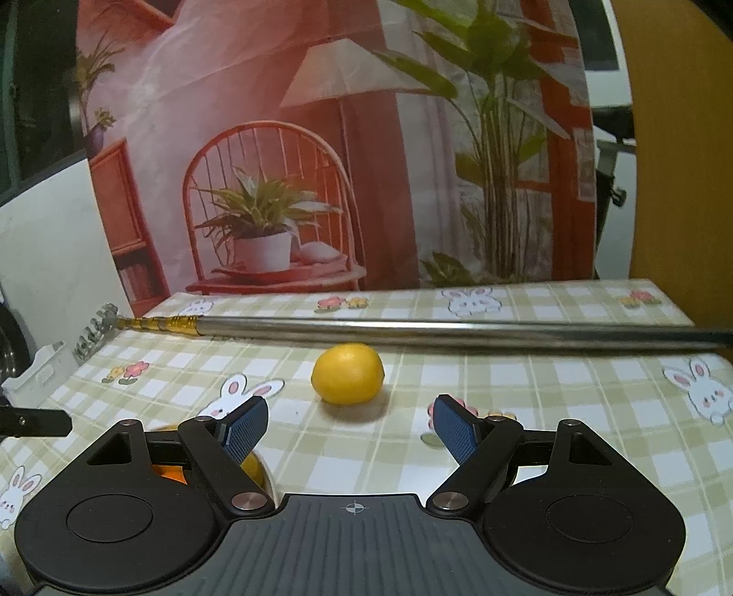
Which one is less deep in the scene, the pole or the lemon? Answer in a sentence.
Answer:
Between the lemon and the pole, the nearer to the camera turns out to be the lemon.
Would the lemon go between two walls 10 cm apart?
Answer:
Yes.
